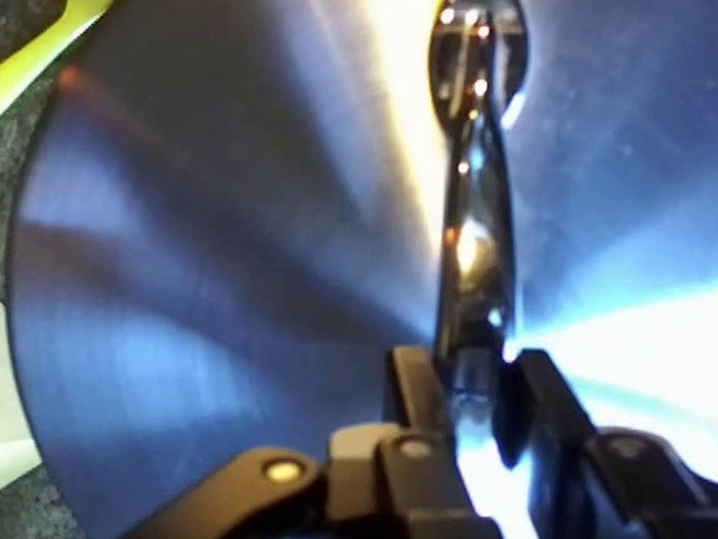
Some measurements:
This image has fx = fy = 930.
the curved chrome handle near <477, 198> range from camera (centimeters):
16.8
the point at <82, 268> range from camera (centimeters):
18.4
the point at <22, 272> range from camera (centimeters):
18.5
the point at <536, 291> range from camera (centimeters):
18.0
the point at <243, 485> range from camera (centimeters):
11.5
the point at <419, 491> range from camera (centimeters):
11.6
